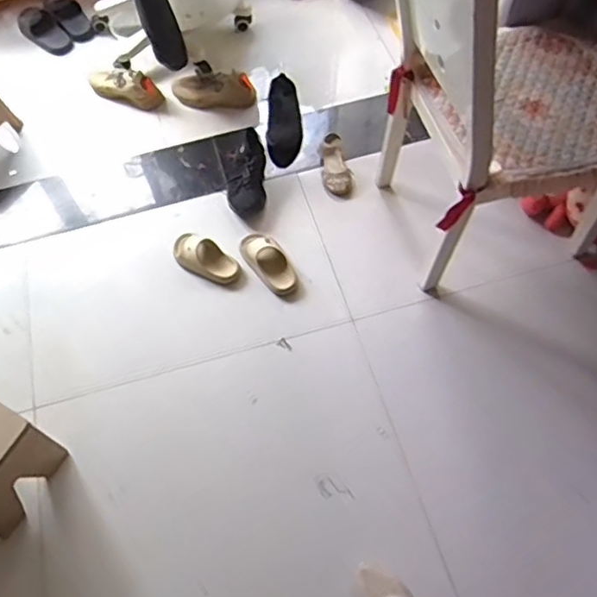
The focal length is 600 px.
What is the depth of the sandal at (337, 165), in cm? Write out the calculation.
Edge pixels: (324, 137), (345, 198)
Physical size ~ 18.2 cm
Apparent size = sqrt((345 - 324)**2 + (198 - 137)**2) = 65 px
Depth = focal length * physical size / apparent size = 600 * 18.2 / 65 = 168.0 cm
